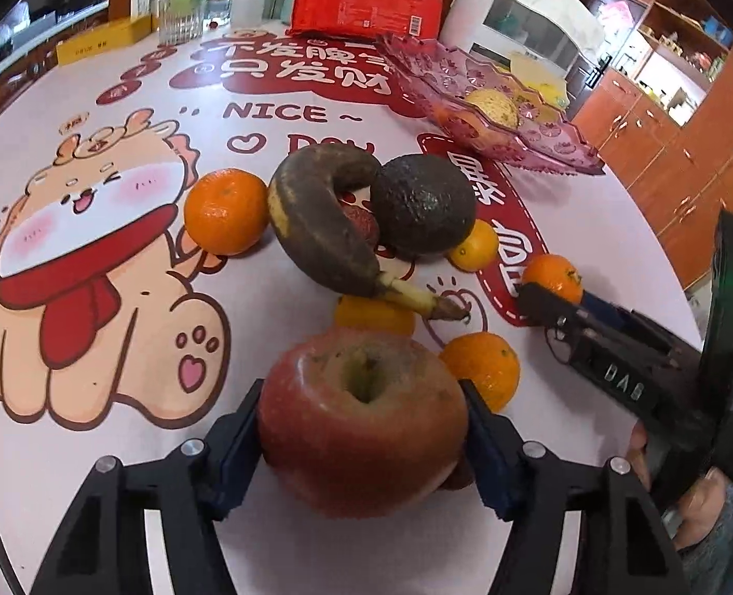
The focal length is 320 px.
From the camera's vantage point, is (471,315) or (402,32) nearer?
(471,315)

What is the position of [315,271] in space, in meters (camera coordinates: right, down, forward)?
(-0.019, -0.010, 0.121)

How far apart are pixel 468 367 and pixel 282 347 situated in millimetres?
83

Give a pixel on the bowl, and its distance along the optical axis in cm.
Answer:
[427, 68], 32.1 cm

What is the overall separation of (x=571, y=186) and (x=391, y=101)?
25.9cm

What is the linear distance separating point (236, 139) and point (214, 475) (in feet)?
0.747

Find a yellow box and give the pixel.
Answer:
[102, 41]

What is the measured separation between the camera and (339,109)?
0.873 ft

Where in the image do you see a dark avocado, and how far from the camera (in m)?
(422, 201), 0.146 m

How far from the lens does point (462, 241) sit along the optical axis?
16.6 centimetres

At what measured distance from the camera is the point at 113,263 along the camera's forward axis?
0.442ft

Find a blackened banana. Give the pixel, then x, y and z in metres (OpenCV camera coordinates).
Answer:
(320,223), at (-0.018, -0.029, 0.122)

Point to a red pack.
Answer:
[362,0]

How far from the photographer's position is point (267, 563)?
9.2cm

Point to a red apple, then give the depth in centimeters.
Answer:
[362,414], 7.3 centimeters

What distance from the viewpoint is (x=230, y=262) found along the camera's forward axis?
0.156 m

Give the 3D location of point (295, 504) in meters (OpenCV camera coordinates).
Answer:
(-0.029, 0.085, 0.109)

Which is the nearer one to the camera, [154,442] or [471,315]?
[154,442]

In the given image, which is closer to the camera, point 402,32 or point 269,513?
point 269,513

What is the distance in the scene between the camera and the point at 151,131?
19.3 cm

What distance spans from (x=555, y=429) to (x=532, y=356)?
0.050m

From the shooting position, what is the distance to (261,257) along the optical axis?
16.3 centimetres

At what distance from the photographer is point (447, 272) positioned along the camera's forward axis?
19.4 centimetres
